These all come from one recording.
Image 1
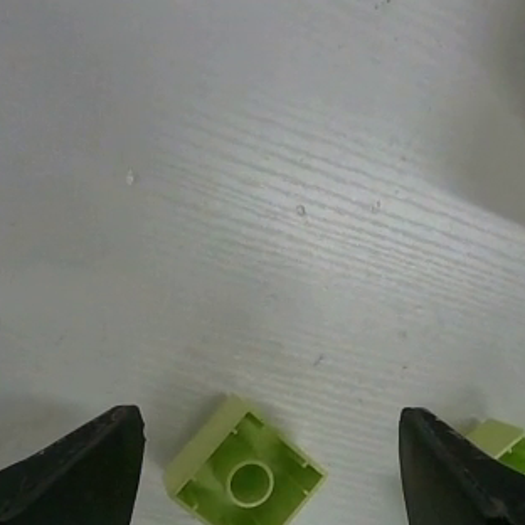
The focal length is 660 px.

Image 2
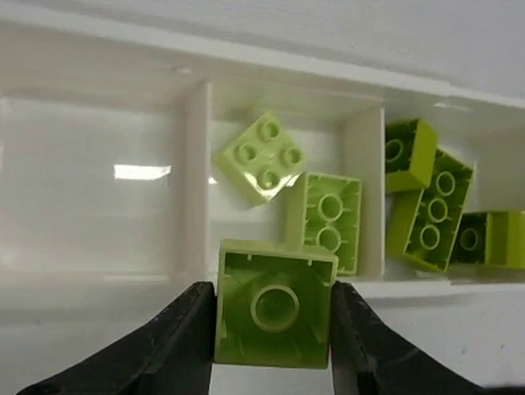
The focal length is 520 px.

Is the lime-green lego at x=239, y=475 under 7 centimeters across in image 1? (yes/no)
Yes.

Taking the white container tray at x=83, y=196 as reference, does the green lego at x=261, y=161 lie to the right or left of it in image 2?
right

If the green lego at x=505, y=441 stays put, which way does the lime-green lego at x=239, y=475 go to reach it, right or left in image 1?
right

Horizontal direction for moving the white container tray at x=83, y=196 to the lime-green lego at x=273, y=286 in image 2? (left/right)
right

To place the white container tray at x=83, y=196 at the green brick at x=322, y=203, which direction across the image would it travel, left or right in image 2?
right

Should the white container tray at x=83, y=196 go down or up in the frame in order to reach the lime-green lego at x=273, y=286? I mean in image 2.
down

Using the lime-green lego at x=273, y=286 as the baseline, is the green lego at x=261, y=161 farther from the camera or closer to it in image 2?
farther

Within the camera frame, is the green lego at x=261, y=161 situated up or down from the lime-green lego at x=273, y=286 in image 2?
up

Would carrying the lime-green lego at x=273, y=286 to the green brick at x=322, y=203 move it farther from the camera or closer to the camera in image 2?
farther

